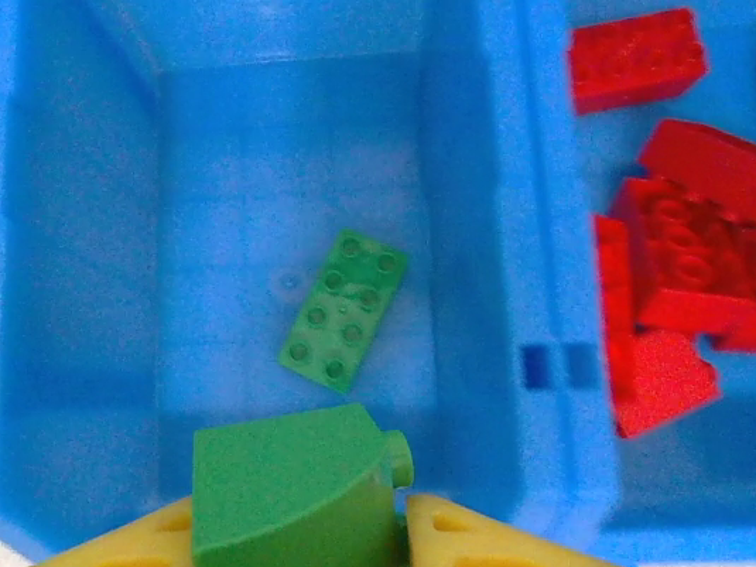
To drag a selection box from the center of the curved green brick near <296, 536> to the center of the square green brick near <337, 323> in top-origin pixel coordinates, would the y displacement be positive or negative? negative
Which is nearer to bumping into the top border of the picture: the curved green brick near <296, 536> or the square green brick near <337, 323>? the square green brick
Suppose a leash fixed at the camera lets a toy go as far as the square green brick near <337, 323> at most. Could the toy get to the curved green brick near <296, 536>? yes
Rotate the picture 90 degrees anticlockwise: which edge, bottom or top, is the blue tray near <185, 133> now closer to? bottom
